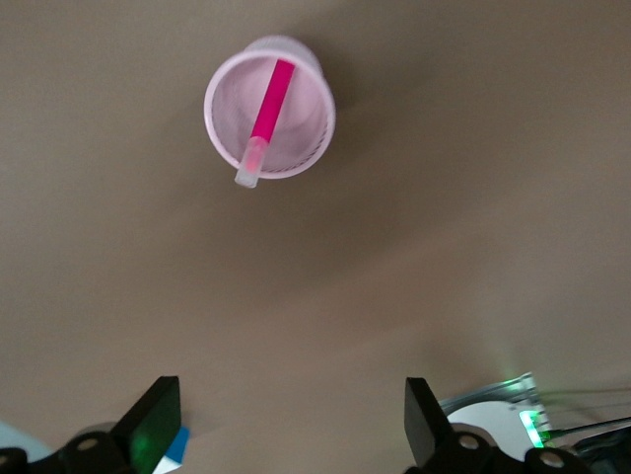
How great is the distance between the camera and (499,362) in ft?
1.859

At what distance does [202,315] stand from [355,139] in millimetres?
293

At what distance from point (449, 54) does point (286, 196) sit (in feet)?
0.659

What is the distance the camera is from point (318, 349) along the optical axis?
533 mm

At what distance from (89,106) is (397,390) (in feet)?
1.793

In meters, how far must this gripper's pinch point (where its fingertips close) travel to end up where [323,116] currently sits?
0.205

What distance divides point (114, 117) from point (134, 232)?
126mm

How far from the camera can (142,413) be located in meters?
0.120

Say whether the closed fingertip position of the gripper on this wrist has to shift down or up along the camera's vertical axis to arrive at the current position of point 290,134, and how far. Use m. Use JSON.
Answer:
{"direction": "up", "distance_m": 0.160}

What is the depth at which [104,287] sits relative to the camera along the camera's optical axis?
459 millimetres

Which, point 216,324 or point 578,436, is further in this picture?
point 578,436

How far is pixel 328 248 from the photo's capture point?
0.441m

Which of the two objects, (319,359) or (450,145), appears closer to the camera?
(450,145)

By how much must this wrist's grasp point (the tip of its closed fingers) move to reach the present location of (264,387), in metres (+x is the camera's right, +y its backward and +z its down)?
(-0.071, -0.412, 0.159)

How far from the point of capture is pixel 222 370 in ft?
1.810

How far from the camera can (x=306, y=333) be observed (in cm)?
51.6

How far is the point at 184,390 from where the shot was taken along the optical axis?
0.573 meters

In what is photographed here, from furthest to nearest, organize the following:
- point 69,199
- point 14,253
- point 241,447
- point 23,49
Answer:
point 241,447 > point 14,253 > point 69,199 > point 23,49

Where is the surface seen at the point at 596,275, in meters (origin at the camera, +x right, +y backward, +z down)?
(0.353, -0.480, 0.043)

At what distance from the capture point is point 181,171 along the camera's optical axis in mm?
382

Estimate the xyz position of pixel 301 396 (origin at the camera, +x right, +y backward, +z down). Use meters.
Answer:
(-0.027, -0.592, 0.241)

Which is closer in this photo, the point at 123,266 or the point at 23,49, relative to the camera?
the point at 23,49

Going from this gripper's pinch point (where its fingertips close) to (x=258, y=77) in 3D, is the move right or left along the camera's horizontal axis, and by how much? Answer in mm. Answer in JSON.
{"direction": "left", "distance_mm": 42}

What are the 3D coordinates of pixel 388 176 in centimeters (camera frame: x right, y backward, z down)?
(7.3, -39.5, -6.7)

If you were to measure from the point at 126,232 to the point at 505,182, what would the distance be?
413 millimetres

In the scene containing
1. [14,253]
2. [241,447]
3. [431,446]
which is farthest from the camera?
[241,447]

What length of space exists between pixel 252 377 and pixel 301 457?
0.242 m
